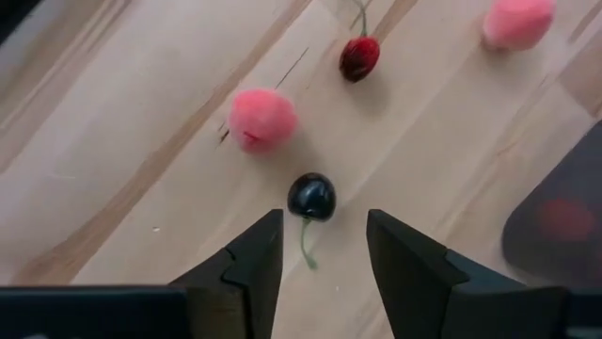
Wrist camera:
| sensor-to-pink berry @ (261,119) distance | 5.4 inches. |
| sensor-to-tupperware @ (564,212) distance | 6.8 inches. |
| sensor-to-dark red cherry @ (358,57) distance | 6.0 inches. |
| the tupperware @ (564,212) to the dark red cherry @ (358,57) dist | 5.8 inches. |
| the pink berry @ (261,119) span across | 1.3 inches. |
